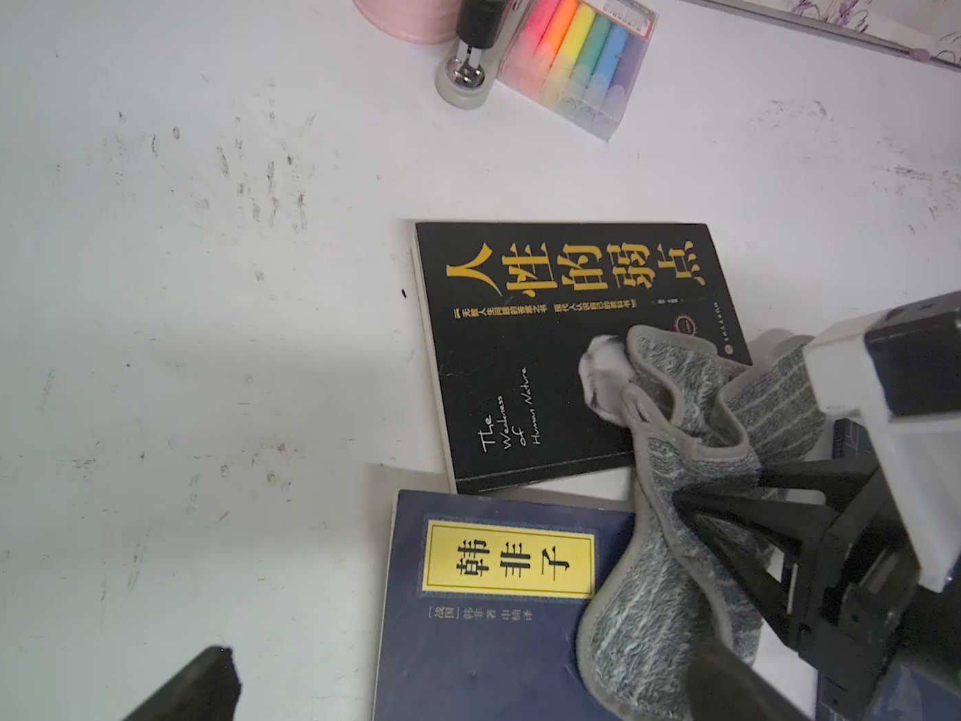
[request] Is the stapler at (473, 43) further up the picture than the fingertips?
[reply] yes
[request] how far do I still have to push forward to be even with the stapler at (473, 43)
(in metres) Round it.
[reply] 0.30 metres
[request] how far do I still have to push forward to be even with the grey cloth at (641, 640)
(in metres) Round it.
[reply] 0.10 metres
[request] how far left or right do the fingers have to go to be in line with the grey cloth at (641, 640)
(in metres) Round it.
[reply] right: 0.09 metres
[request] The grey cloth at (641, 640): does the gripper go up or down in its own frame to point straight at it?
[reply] down
